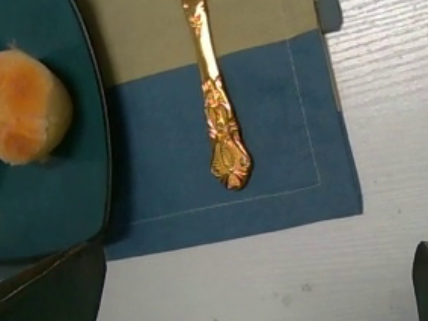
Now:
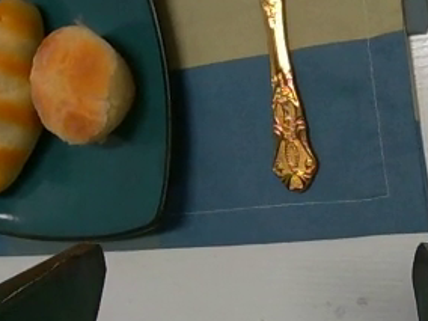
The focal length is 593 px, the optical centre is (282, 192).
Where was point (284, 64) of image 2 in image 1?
[212, 70]
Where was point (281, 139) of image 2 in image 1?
[215, 141]
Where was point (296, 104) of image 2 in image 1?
[227, 107]
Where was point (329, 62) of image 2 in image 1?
[254, 65]
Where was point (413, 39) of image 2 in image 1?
[328, 37]
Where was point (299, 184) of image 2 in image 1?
[236, 182]
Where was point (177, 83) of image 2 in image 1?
[112, 98]
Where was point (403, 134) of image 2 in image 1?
[328, 125]
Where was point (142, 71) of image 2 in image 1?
[78, 89]
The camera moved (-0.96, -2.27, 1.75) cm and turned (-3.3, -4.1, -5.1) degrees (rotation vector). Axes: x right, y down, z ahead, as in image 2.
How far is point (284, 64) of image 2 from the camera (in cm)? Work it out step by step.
In image 1: (212, 70)
Lens distortion: small
Without the rotation = (212, 70) rotated by (3.3, 4.1, 5.1) degrees = (267, 31)
Shift in y = 31 - 64 = -33 px
Pixels from centre = 31 - 192 = -161 px
Depth = (focal length * move down - pixels from centre * move ahead) / shift = (593 * (-2.27) - (-161) * 1.75) / (-33) = (-1346.11 - (-281.75)) / (-33) = -1064.36 / (-33) = 32.3 cm
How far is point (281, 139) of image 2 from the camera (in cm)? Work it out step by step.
In image 1: (215, 141)
Lens distortion: small
Without the rotation = (215, 141) rotated by (3.3, 4.1, 5.1) degrees = (264, 103)
Shift in y = 103 - 139 = -36 px
Pixels from centre = 103 - 192 = -89 px
Depth = (focal length * move down - pixels from centre * move ahead) / shift = (593 * (-2.27) - (-89) * 1.75) / (-36) = (-1346.11 - (-155.75)) / (-36) = -1190.36 / (-36) = 33.1 cm
